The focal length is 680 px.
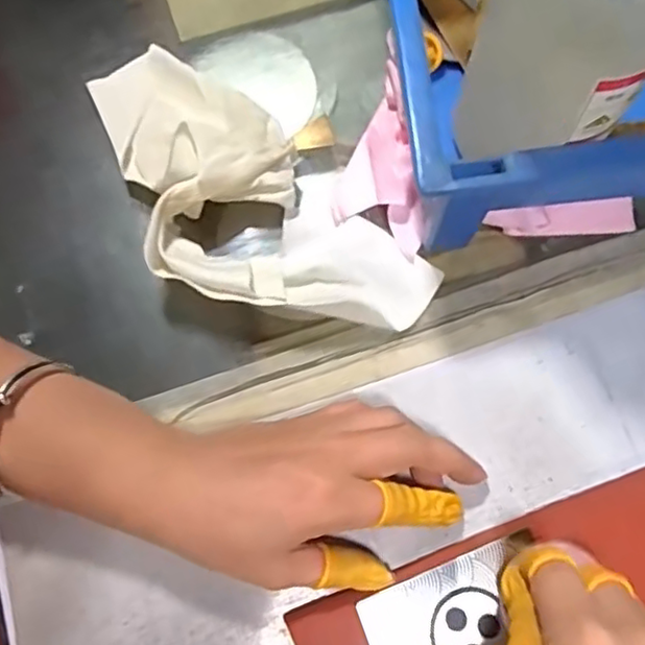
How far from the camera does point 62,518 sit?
12.80 inches

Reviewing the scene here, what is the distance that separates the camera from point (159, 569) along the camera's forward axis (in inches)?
12.60

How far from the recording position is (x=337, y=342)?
0.35m

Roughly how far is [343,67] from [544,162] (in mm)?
170

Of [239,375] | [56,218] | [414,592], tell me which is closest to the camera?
[414,592]

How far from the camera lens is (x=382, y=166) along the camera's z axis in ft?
1.19

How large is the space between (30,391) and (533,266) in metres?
0.25

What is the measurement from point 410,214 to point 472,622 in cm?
20.3

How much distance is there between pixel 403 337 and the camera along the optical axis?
0.35m

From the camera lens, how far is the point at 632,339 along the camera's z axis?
349 mm

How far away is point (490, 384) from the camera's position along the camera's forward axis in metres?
0.34

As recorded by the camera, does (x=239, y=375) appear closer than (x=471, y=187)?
No

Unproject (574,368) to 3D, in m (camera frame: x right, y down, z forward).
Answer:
(0.128, 0.024, 0.344)

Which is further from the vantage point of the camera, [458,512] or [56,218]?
[56,218]

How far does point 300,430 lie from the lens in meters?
0.30

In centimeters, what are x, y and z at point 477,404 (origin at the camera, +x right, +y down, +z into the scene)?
(7.7, 4.1, 33.7)

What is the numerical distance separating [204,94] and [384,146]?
102 mm

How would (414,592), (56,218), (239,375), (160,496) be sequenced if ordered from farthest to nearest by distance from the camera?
(56,218), (239,375), (414,592), (160,496)

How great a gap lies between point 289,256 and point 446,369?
0.10 m

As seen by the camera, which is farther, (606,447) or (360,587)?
(606,447)

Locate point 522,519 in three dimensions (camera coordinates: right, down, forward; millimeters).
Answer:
(94, 93, 320)

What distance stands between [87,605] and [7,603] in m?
0.04

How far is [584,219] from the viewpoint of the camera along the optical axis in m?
0.35
